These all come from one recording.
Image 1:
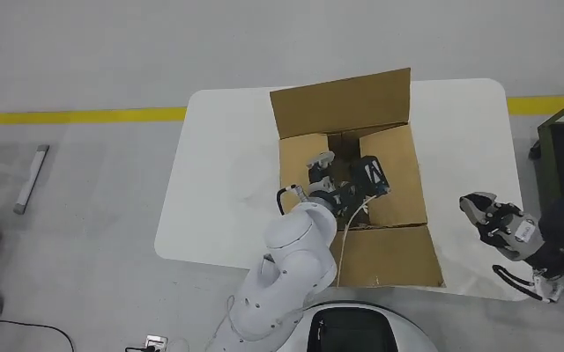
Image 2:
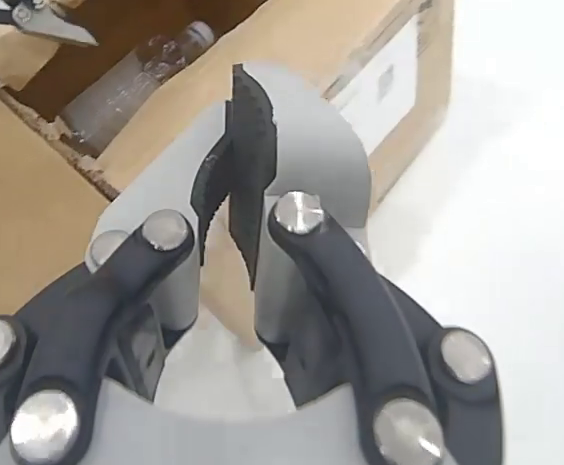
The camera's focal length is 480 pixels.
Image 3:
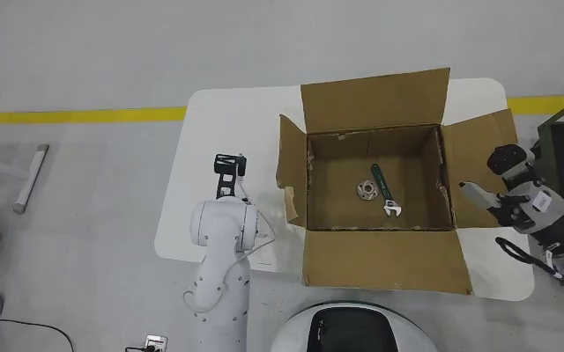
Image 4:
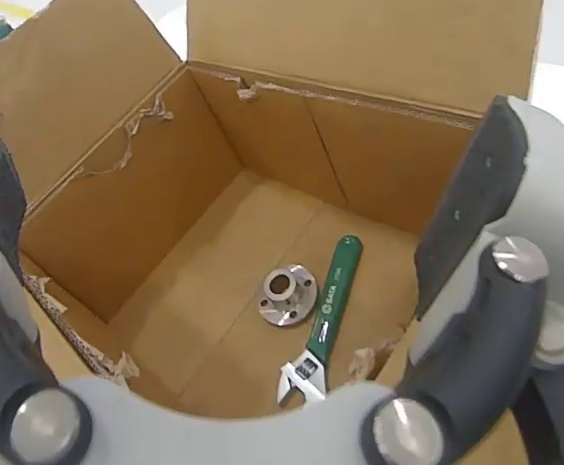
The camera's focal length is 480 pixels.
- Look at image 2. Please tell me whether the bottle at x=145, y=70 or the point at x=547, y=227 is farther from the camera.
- The bottle at x=145, y=70.
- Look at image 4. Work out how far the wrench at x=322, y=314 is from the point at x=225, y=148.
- 0.208 m.
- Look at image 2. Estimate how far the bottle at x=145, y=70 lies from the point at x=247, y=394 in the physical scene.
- 0.283 m.
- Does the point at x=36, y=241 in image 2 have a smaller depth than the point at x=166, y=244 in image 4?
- Yes.
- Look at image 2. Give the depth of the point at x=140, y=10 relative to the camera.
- 0.393 m.
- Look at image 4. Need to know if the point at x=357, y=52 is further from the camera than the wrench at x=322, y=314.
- No.
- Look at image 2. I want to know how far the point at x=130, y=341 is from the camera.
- 0.082 m.
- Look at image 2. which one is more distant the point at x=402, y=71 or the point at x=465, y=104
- The point at x=465, y=104.
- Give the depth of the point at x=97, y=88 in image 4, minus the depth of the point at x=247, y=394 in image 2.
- 0.086 m.
